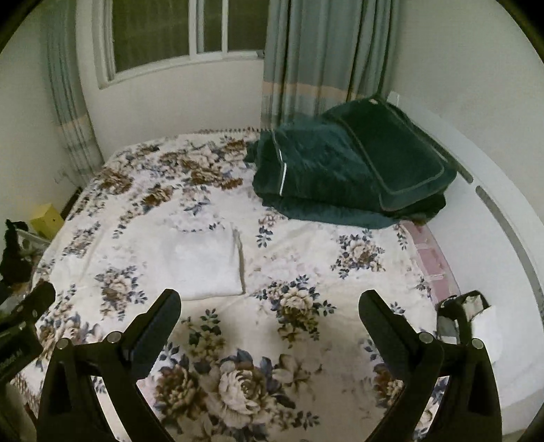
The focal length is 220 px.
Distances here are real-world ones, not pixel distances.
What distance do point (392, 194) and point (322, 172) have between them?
25.3cm

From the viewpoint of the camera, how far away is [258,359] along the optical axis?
0.419m

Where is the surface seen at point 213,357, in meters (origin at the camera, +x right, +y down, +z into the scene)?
(-0.134, 0.312, 0.409)

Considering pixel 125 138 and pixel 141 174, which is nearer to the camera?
pixel 141 174

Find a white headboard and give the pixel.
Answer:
(507,236)

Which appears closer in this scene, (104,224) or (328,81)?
(104,224)

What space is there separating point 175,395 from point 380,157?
3.116ft

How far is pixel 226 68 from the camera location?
1.049 meters

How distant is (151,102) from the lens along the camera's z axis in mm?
1134

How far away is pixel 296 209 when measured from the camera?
2.485 feet

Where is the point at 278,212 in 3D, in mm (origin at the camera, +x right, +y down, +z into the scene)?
(22, -31, 777)

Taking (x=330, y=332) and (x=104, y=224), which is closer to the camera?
(x=330, y=332)

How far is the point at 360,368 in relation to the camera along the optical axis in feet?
1.325

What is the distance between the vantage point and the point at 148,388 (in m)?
0.326

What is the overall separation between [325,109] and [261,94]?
41.4cm

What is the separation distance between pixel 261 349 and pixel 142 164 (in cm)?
99.9

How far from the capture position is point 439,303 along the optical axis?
0.513 metres

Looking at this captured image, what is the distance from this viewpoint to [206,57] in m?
1.019
